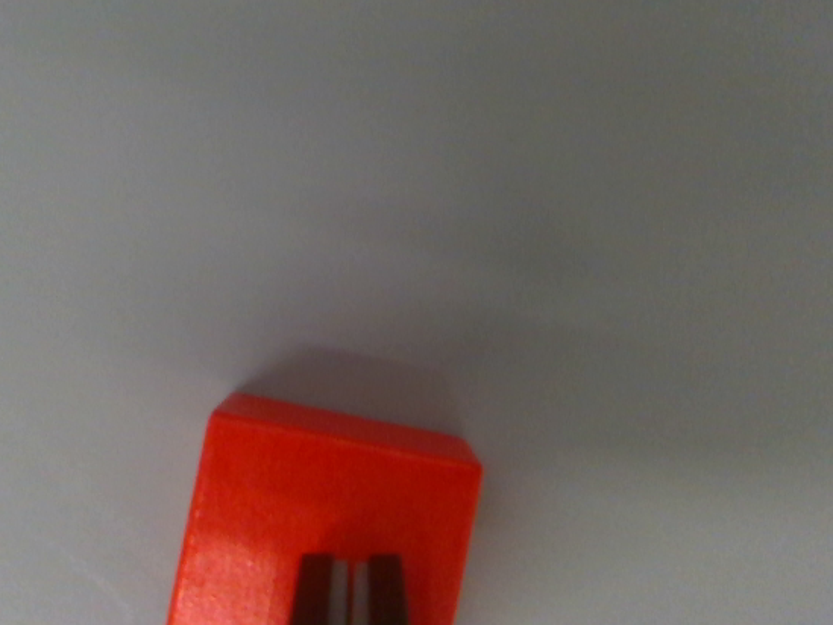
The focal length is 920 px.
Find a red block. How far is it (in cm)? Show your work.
Location: (295, 480)
Edge pixels: (192, 506), (464, 559)
Size in pixels = sqrt((464 - 192)^2 + (559 - 506)^2) = 277 px
Actual size: about 4.3 cm
Distance = focal length * actual size / size in pixels = 920 * 4.3 / 277 = 14.3 cm
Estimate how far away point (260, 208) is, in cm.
16.3
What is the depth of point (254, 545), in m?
0.143
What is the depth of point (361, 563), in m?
0.143
